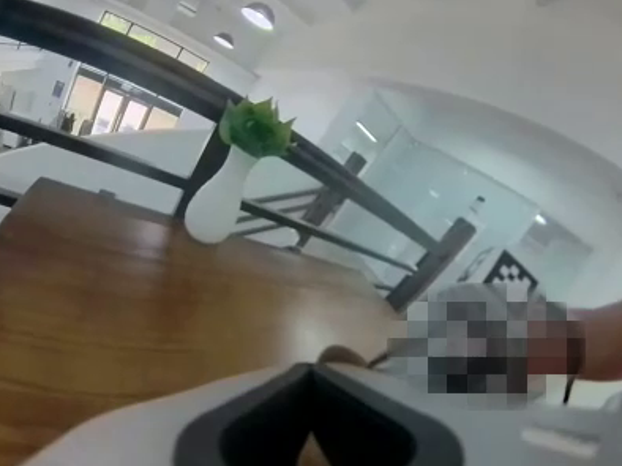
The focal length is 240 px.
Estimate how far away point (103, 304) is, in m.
0.243
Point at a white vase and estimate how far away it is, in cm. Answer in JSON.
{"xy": [213, 210], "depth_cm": 46.0}
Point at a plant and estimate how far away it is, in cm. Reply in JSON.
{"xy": [248, 125], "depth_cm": 38.8}
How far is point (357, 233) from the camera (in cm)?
460.8
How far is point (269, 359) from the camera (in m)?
0.345
